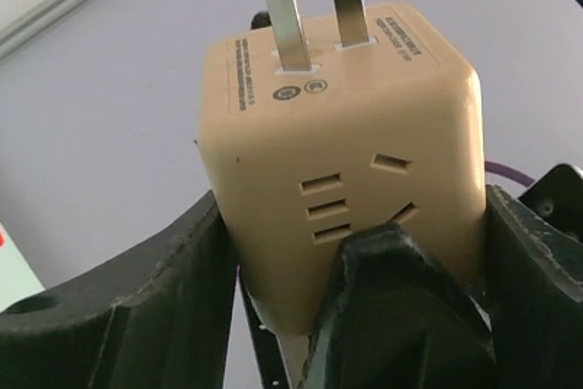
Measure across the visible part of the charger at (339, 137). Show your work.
Actual span ≈ 5.5 cm
Edge pixels: (209, 177), (478, 95)
Span in pixels = √((478 - 209)² + (177 - 95)²) = 281 px
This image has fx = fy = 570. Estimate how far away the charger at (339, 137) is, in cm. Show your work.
Distance = focal length × actual span / span in pixels = 570 × 5.5 / 281 = 11.2 cm
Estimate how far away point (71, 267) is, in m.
0.848
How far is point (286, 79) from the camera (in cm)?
11.8
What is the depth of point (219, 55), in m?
0.135
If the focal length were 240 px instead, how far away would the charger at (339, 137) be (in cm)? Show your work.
Distance = focal length × actual span / span in pixels = 240 × 5.5 / 281 = 4.7 cm
